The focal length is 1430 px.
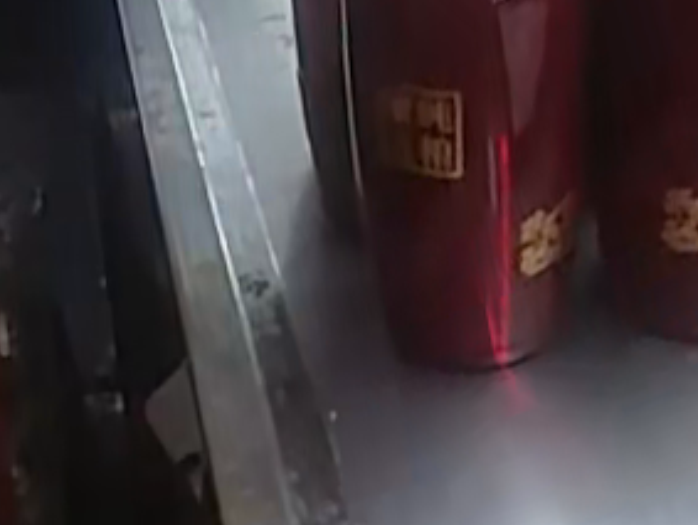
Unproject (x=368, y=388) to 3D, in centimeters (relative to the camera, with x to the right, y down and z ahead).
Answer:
(0.8, 4.8, 54.5)

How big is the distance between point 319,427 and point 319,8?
20.8cm

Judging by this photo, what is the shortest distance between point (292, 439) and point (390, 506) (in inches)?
1.85

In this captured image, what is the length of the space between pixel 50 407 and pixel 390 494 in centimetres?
42.7

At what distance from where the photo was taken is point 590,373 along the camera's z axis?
533 mm

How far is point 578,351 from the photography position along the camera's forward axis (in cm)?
54.5

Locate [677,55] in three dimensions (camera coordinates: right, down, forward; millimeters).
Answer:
(122, -77, 532)

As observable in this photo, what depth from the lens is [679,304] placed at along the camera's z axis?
54.6 centimetres

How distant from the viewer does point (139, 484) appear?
2.868ft

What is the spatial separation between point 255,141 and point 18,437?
0.699 feet

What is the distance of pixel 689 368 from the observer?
528mm

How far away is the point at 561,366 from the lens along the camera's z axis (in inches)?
21.25

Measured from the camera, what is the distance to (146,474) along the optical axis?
88.0 cm

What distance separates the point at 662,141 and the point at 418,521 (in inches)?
7.14

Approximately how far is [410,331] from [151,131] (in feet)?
0.671

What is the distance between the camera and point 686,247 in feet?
1.716

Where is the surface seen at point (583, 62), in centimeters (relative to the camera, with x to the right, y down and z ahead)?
(9.2, -7.8, 56.0)

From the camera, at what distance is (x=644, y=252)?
0.560m
